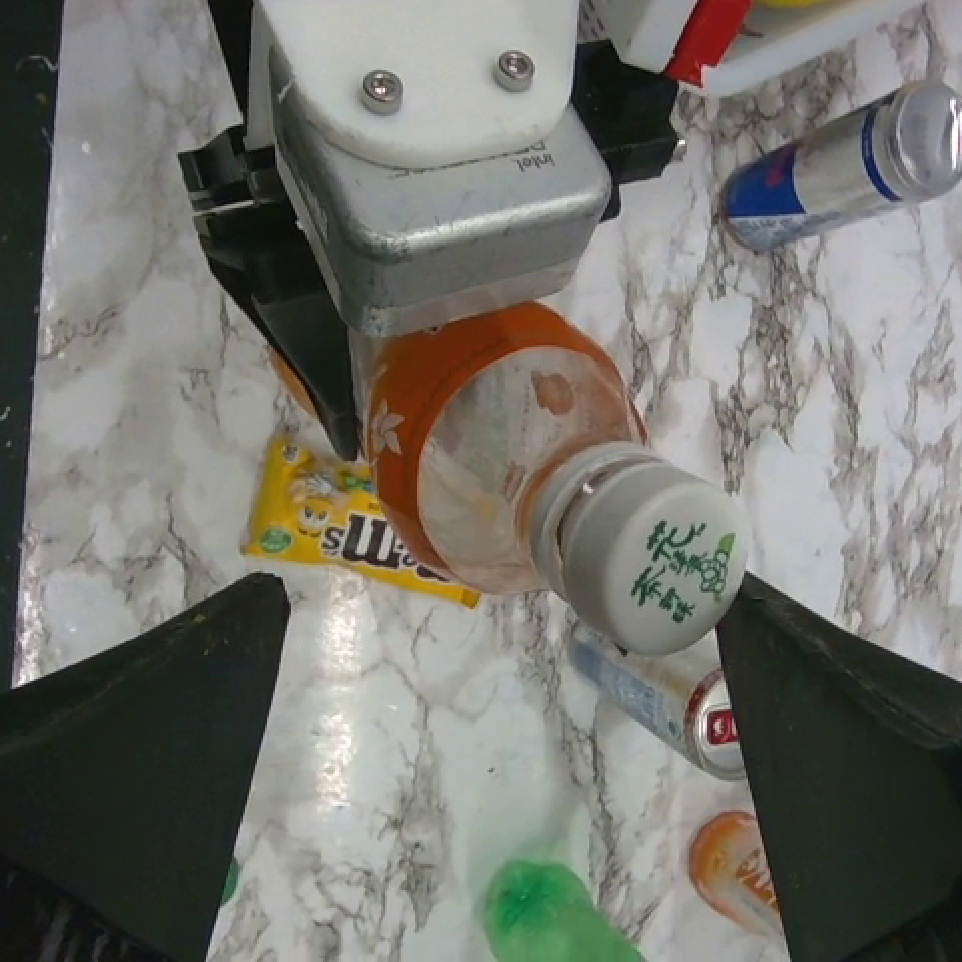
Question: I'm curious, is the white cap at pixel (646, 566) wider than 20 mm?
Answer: Yes.

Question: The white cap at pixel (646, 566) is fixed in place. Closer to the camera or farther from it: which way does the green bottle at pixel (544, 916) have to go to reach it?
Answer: closer

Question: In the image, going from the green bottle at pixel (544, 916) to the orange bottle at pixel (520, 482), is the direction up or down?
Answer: up

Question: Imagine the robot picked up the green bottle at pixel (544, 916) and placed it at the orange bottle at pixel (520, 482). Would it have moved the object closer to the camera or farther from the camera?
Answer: closer

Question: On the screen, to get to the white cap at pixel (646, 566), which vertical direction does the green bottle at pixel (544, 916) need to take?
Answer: up

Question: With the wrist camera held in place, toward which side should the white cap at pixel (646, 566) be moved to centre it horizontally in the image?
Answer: left

